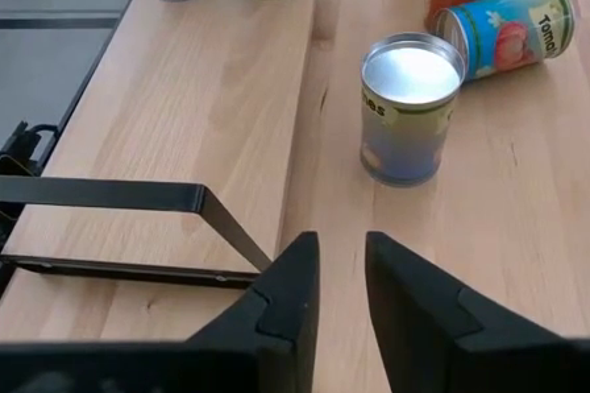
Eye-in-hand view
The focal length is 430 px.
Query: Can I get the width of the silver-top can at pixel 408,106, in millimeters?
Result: Roughly 59 mm.
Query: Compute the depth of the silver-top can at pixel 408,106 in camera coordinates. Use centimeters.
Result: Roughly 27.0 cm.
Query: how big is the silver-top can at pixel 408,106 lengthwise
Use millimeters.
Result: Roughly 115 mm.
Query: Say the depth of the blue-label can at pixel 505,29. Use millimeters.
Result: Roughly 349 mm.
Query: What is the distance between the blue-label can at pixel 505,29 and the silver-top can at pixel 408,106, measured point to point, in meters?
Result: Roughly 0.149 m.
